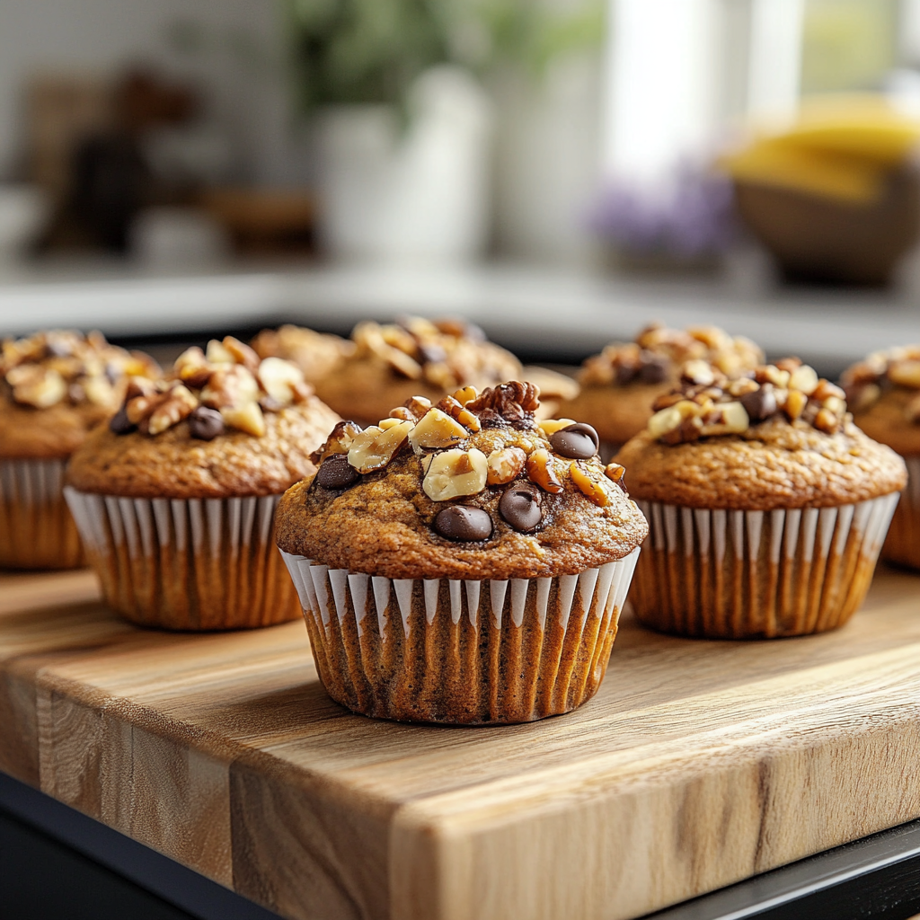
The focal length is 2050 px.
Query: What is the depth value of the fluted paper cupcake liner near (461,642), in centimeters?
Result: I'd say 41.4 cm.
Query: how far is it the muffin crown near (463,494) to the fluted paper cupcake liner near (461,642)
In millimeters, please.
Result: About 30 mm apart.
